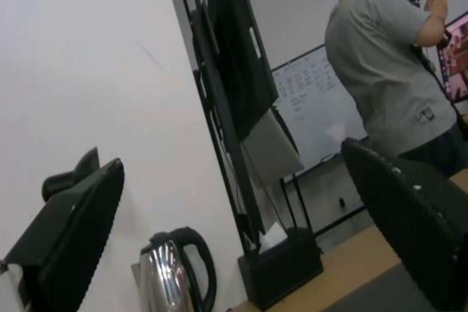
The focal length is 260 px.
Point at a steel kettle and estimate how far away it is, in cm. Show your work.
Pixel: (172, 301)
Endpoints: (140, 276), (215, 276)
Apparent size = 215 - 140 = 75 px
True size ≈ 20.5 cm
Distance = focal length * true size / apparent size = 260 * 20.5 / 75 = 71.1 cm
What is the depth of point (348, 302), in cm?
55.2
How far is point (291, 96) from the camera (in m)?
2.915
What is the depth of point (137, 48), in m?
0.880
